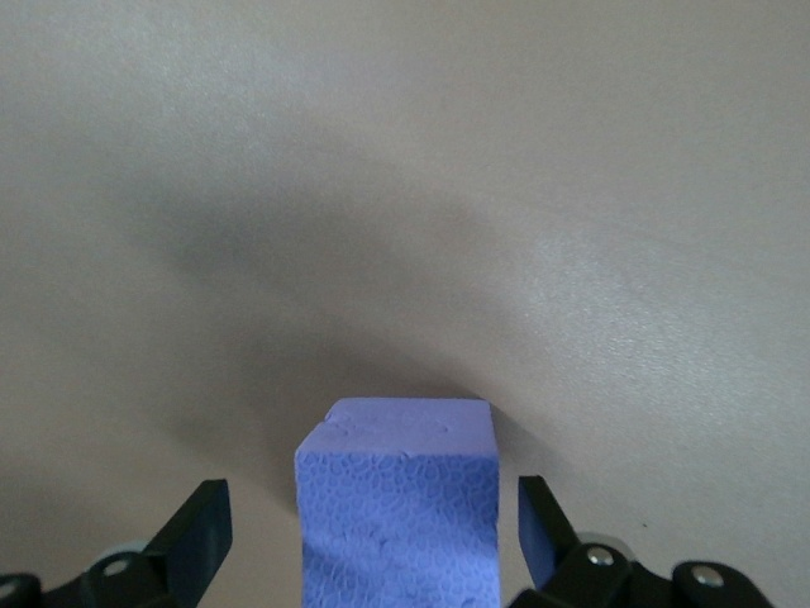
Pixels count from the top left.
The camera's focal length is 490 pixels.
(1) What left-right shift would put the TCP in line with the purple block at (395, 508)?
Solution: 0.007 m to the right to line up with the purple block at (395, 508).
(2) Can you tell how far the purple block at (395, 508) is from the camera?
Solution: Somewhere near 0.133 m.
